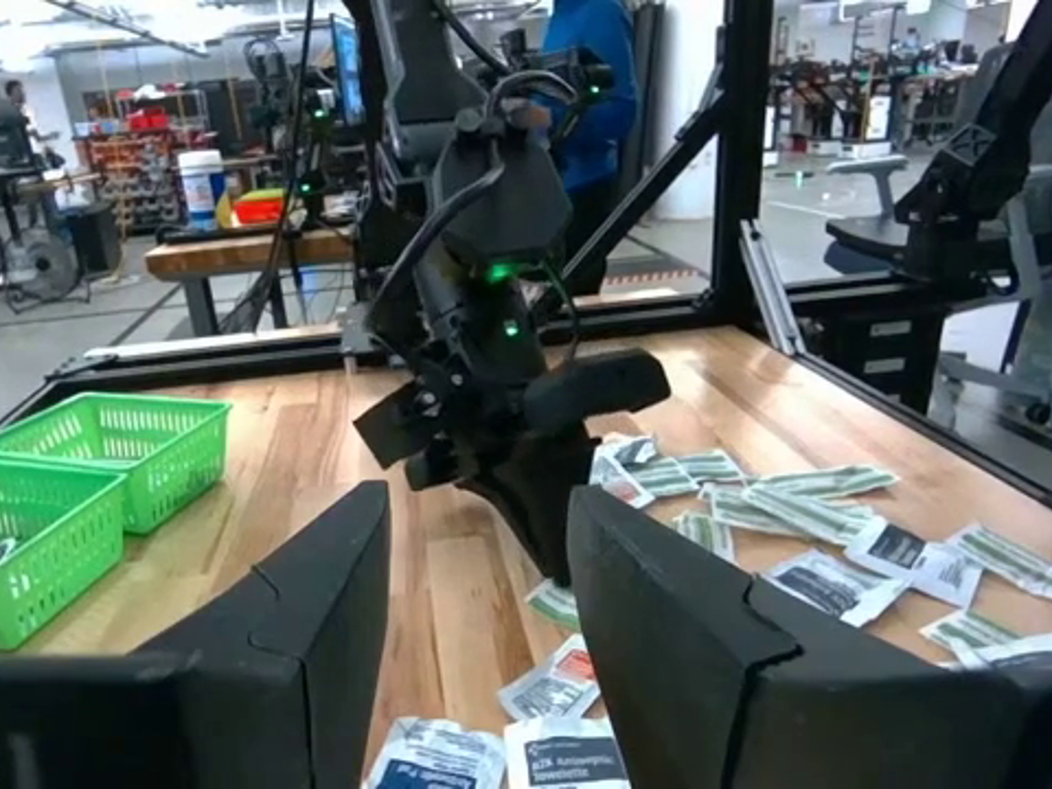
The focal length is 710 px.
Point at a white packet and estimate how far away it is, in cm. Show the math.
Position in the image: (551, 691)
Endpoints: (538, 666), (575, 715)
Span in pixels = √((575 − 538)² + (715 − 666)²) = 61 px
Actual span ≈ 2.8 cm
Depth = focal length × actual span / span in pixels = 710 × 2.8 / 61 = 32.6 cm
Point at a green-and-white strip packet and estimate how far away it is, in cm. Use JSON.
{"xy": [1048, 581], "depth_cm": 35.0}
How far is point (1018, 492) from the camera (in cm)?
42.7
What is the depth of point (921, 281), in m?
0.786
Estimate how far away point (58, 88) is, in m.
4.476
